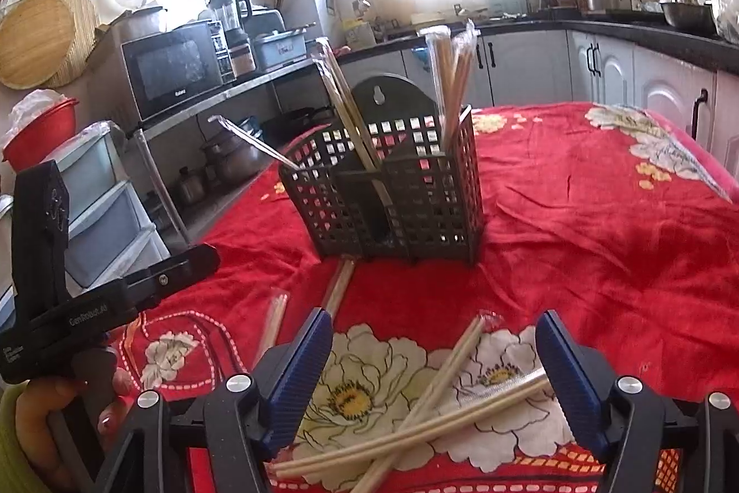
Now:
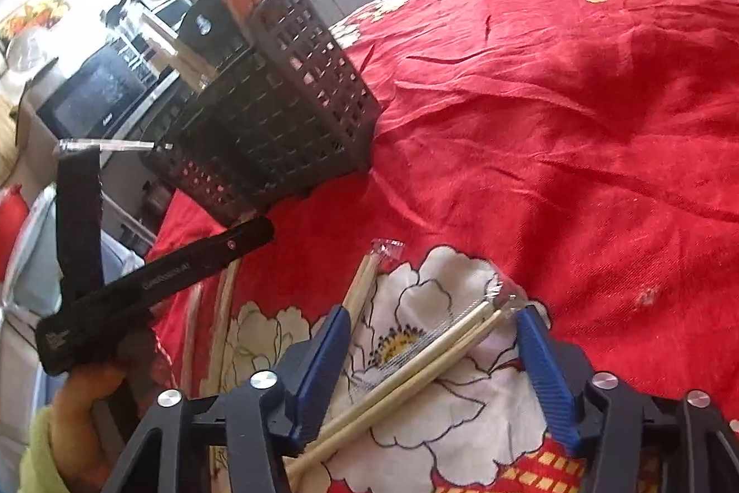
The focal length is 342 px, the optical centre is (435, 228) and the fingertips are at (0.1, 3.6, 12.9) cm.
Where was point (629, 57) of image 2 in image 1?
[657, 241]
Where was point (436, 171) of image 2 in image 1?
[529, 279]
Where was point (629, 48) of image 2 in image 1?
[659, 234]
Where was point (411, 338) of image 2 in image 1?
[509, 371]
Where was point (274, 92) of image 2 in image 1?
[443, 188]
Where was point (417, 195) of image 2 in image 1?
[515, 291]
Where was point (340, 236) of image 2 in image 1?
[451, 300]
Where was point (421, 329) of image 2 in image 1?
[517, 368]
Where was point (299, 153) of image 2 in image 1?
[429, 233]
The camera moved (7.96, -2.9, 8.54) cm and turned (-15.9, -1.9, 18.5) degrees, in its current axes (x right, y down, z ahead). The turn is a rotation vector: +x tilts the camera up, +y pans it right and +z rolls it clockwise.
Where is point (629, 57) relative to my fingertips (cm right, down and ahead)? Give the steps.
Same point in image 1: (657, 241)
Lens distortion: too large to triangulate
Depth ≈ 14.0 cm
Right of the camera ≈ 10.1 cm
Down from the camera ≈ -8.9 cm
From the fingertips = (right, down, depth) - fingertips = (10.1, -8.9, 14.0) - (0.1, 3.6, 12.9) = (10.0, -12.5, 1.1) cm
Would the fingertips close on that exact spot? no
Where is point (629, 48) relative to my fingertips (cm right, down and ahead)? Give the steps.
Same point in image 1: (659, 234)
Lens distortion: too large to triangulate
Depth ≈ 14.1 cm
Right of the camera ≈ 10.3 cm
Down from the camera ≈ -9.6 cm
From the fingertips = (right, down, depth) - fingertips = (10.3, -9.6, 14.1) - (0.1, 3.6, 12.9) = (10.2, -13.2, 1.2) cm
Would the fingertips close on that exact spot? no
